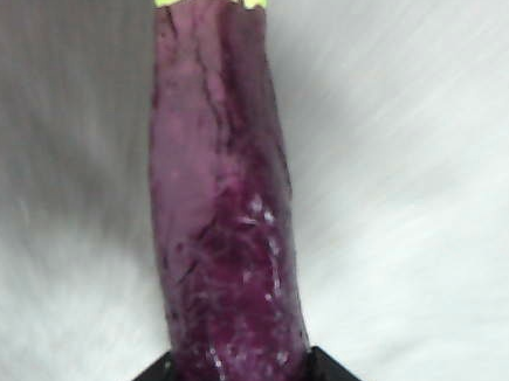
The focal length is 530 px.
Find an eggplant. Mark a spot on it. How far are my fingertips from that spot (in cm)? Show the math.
Where the fingertips would meet: pixel (244, 365), depth ≈ 13.3 cm
Eggplant: pixel (219, 172), depth ≈ 10.0 cm
Forward = object depth - fingertip depth = 10.0 - 13.3 = -3.3 cm
Right of the fingertips ≈ -0.5 cm
Down from the fingertips ≈ -4.3 cm
Total distance = √(forward² + right² + down²) = √((-3.3)² + (-0.5)² + (-4.3)²) = 5.4 cm
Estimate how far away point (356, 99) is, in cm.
16.4
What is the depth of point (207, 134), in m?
0.100
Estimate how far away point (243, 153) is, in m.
0.100
